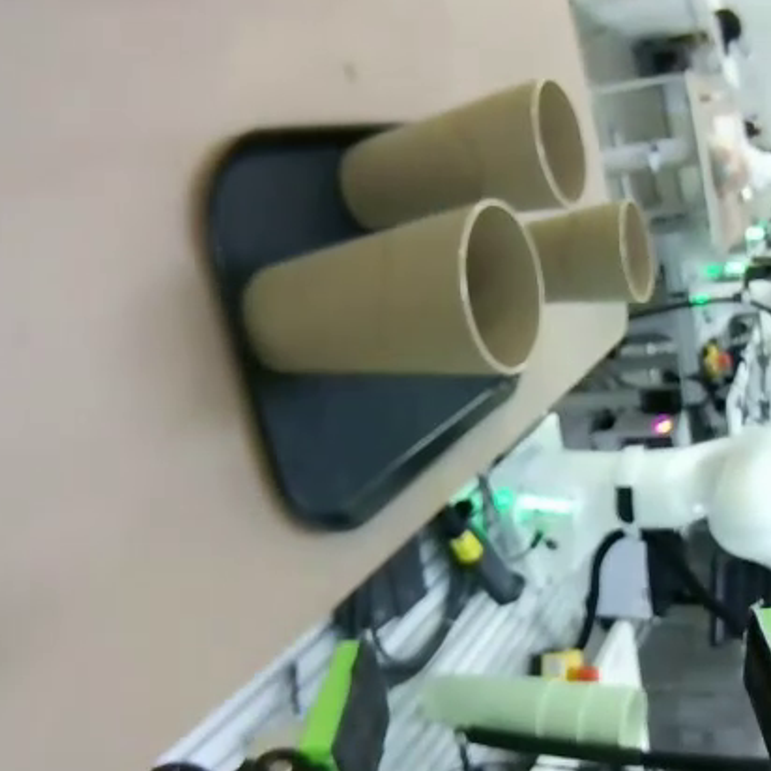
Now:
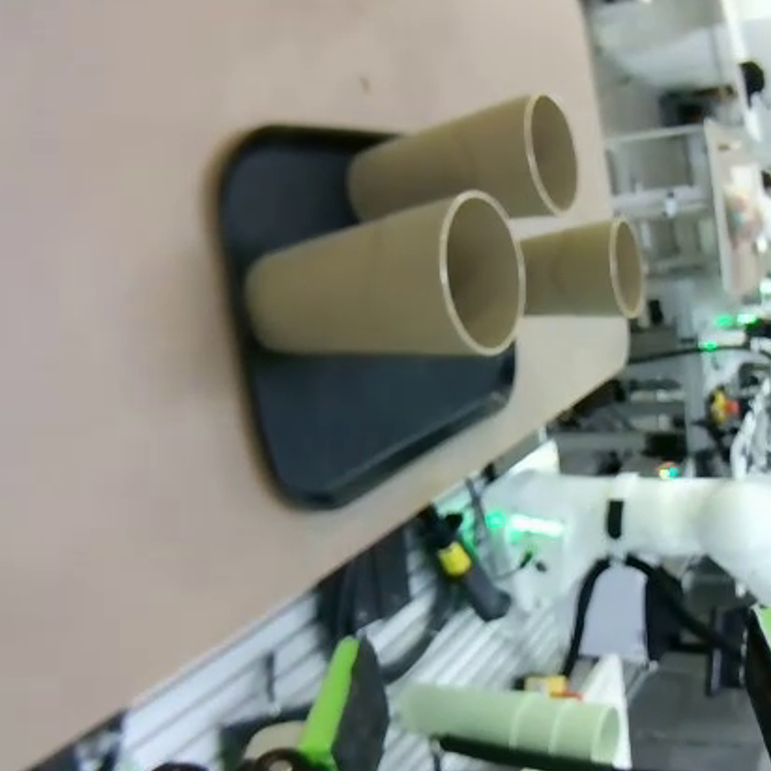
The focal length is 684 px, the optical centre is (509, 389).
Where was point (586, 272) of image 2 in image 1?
[596, 259]
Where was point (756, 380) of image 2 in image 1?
[746, 328]
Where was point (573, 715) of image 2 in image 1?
[598, 703]
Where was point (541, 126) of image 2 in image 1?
[548, 114]
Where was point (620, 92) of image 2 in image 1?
[594, 43]
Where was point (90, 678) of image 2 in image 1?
[124, 740]
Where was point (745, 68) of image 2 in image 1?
[721, 15]
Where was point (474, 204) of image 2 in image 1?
[490, 213]
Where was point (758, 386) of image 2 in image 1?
[748, 334]
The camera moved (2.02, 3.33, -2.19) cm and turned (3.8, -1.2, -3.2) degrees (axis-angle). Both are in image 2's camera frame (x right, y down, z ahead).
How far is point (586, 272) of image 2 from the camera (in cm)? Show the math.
Same point in image 1: (596, 259)
Lens distortion: small
Without the rotation = (596, 259) rotated by (-3.8, 1.2, 3.2) degrees = (615, 311)
Shift in y = 311 - 272 = 39 px
Pixels from centre = 311 - 389 = -78 px
Depth = (focal length * move down - pixels from centre * move ahead) / shift = (684 * 3.33 - (-78) * (-2.19)) / 39 = (2277.72 - 170.82) / 39 = 2106.9 / 39 = 54.0 cm
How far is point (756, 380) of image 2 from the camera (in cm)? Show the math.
Same point in image 1: (746, 328)
Lens distortion: too large to triangulate
Depth by eye: about 278.0 cm
